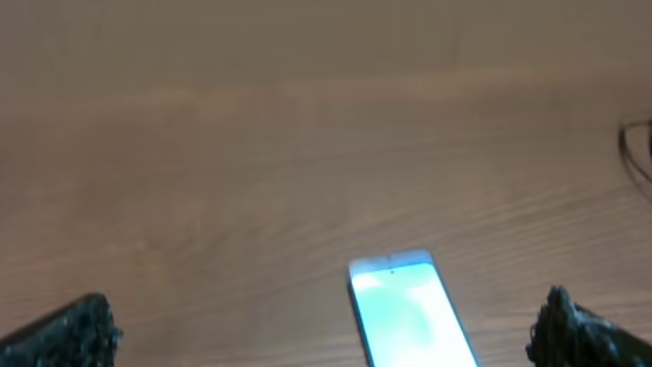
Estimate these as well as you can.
1. Between the surface at (x=144, y=310) and the surface at (x=74, y=185), how much farther out is the latter, in centimetres? Answer in JSON.
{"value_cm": 9.4}
2. Is the surface at (x=278, y=229) or is the surface at (x=248, y=56) the farther one from the camera? Answer in JSON.
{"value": "surface at (x=248, y=56)"}
3. Looking at this photo, what's the depth of the surface at (x=314, y=62), in centimetres? Answer in JSON.
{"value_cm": 60.4}
